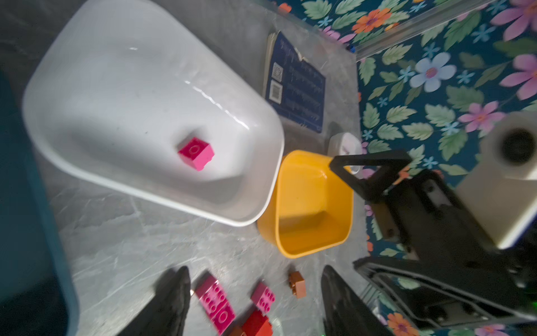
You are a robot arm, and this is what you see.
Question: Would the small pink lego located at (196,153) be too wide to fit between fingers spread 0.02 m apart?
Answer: Yes

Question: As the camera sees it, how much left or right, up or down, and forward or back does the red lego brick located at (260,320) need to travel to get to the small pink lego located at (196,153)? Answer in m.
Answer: 0.080 m to the left, then 0.255 m up, then 0.077 m back

